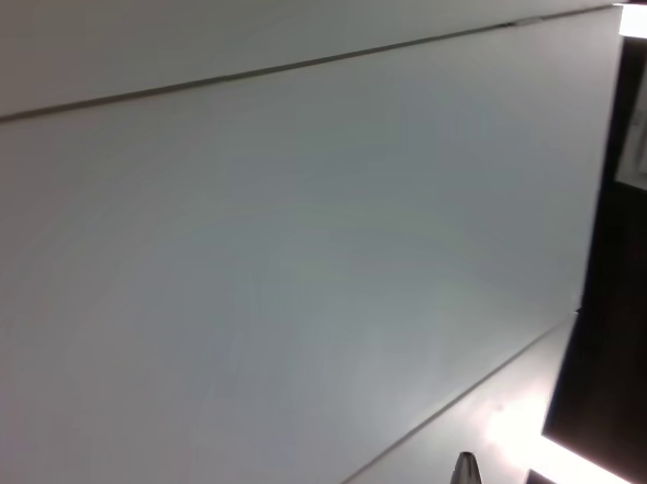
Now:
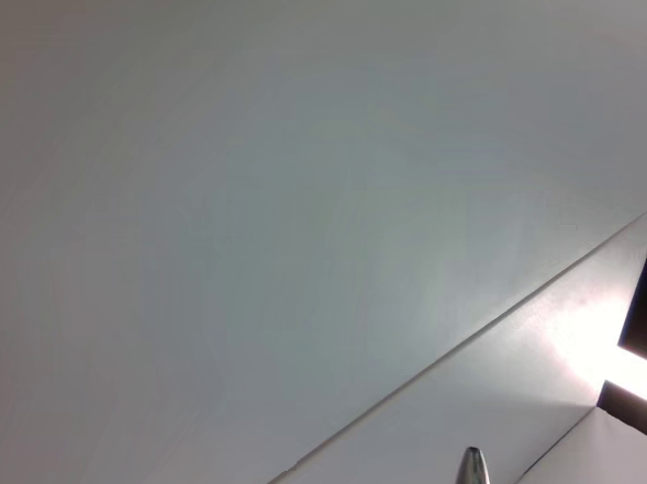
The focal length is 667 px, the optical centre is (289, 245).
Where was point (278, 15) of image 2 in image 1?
[220, 158]
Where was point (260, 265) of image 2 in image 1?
[191, 381]
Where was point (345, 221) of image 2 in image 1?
[275, 338]
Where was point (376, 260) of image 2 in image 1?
[303, 374]
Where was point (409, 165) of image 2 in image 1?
[337, 286]
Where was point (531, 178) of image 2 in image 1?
[451, 295]
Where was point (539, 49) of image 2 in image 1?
[458, 184]
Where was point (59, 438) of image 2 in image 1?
out of view
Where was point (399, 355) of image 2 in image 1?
[323, 463]
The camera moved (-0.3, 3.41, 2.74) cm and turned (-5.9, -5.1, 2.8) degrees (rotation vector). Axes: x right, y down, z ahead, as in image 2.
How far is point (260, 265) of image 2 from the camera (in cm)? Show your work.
Match in image 1: (191, 381)
Lens distortion: small
With the camera's turn undone = (191, 381) rotated by (5.9, 5.1, -2.8) degrees = (257, 313)
Disparity in y = 313 − 265 = 48 px
Pixels from centre = 313 − 245 = 68 px
Depth = (focal length × move down − pixels from centre × move ahead) ÷ disparity = (667 × 3.41 − 68 × 2.74) ÷ 48 = (2274.47 − 186.32) ÷ 48 = 2088.15 ÷ 48 = 43.5 cm
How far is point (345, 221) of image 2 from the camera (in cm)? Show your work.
Match in image 1: (275, 338)
Lens distortion: small
With the camera's turn undone = (275, 338) rotated by (5.9, 5.1, -2.8) degrees = (337, 268)
Disparity in y = 268 − 221 = 47 px
Pixels from centre = 268 − 245 = 23 px
Depth = (focal length × move down − pixels from centre × move ahead) ÷ disparity = (667 × 3.41 − 23 × 2.74) ÷ 47 = (2274.47 − 63.02) ÷ 47 = 2211.45 ÷ 47 = 47.1 cm
